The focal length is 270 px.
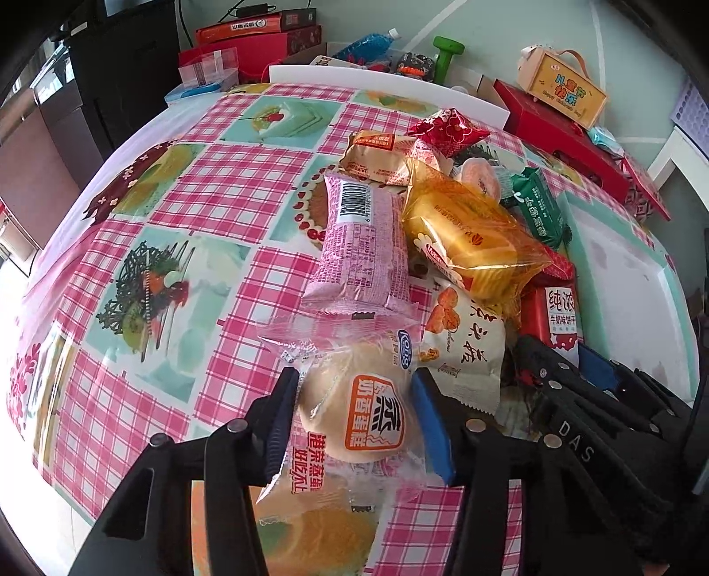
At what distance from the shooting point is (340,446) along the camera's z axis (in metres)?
0.098

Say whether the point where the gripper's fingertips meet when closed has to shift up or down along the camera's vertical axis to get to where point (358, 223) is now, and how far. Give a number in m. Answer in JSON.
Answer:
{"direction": "up", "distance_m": 0.082}

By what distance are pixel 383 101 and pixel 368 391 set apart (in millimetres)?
365

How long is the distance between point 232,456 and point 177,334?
0.406 feet

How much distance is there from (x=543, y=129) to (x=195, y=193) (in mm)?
562

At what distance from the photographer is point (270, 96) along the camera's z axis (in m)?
0.283

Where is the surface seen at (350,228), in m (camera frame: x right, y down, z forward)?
(-0.002, -0.044, 0.153)

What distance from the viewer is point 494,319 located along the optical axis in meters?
0.156

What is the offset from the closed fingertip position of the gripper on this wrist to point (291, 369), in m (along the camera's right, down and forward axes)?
(-0.026, -0.008, -0.020)

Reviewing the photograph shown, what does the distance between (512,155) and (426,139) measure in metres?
0.146

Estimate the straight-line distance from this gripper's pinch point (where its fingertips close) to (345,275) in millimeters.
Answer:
52

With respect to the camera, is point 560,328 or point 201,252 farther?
point 201,252

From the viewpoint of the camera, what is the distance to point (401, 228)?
0.161 metres

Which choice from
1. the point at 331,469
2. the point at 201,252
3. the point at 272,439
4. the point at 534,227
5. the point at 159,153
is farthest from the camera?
the point at 159,153

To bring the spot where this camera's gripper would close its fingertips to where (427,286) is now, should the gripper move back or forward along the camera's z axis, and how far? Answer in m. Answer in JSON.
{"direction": "forward", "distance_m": 0.052}

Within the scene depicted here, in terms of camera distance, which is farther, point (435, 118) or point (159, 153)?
point (159, 153)

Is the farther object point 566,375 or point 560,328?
point 560,328

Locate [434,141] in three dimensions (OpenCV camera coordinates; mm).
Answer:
(81, -163, 228)

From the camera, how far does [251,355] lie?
150 mm

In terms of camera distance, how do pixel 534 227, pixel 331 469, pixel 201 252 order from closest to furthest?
pixel 331 469 < pixel 201 252 < pixel 534 227

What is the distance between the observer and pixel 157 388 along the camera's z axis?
134mm

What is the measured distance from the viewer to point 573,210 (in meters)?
0.238

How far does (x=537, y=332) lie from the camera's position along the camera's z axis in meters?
0.142

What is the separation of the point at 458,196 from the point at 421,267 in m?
0.060

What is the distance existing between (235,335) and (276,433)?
9.3 cm

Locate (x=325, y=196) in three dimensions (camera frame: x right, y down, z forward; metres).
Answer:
(-0.023, -0.088, 0.210)

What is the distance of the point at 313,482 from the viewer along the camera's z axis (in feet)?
0.305
